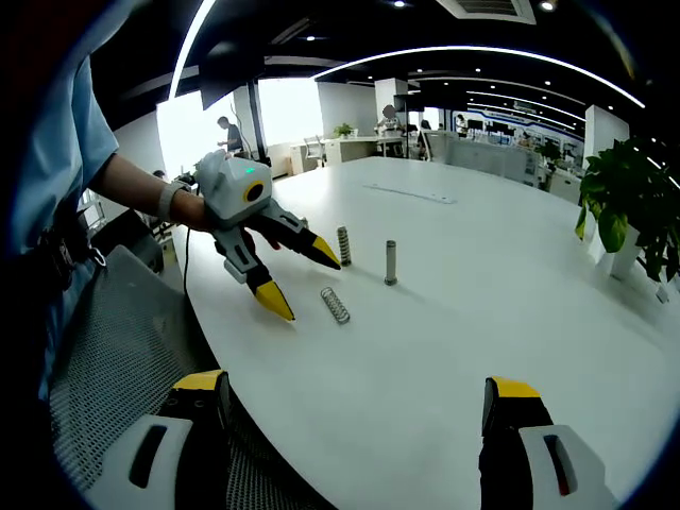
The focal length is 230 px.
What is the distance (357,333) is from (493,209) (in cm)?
49.2

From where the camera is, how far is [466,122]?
3839 mm

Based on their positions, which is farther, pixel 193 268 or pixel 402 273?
pixel 193 268

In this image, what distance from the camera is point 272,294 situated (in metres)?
0.227

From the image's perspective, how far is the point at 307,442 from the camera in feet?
0.454

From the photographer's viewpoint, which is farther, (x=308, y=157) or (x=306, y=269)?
(x=308, y=157)

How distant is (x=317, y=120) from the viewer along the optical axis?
4.107 meters

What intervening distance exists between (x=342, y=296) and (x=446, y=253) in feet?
0.604

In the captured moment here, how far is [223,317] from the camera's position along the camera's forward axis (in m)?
0.261

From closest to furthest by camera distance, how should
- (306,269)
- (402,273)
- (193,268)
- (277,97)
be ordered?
1. (402,273)
2. (306,269)
3. (193,268)
4. (277,97)

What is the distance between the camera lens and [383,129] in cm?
358.6

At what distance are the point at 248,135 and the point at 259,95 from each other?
92.3cm

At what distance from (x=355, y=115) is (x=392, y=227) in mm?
5399

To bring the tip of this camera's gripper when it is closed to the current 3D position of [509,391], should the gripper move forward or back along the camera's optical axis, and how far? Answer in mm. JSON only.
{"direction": "back", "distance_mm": 52}

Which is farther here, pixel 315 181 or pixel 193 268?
pixel 315 181

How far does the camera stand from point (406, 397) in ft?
0.543

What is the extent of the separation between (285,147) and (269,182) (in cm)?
472.3

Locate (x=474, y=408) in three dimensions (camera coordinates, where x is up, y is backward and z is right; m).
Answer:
(-0.118, -0.144, 0.106)

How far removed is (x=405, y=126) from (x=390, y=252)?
12.208 feet

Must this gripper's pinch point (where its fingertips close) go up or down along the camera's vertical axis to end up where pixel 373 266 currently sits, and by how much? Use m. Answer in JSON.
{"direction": "up", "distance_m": 0.068}

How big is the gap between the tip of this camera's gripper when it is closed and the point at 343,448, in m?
0.077

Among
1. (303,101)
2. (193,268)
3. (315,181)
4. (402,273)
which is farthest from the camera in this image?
(303,101)

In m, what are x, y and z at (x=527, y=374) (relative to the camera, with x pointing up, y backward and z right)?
(-0.104, -0.154, 0.176)

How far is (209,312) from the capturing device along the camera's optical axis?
26.9cm

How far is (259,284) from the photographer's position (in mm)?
225

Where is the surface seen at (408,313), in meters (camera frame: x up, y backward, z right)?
(-0.049, -0.245, 0.066)

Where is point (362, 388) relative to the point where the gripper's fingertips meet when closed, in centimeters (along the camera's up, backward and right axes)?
(-4.2, -5.3, 0.7)
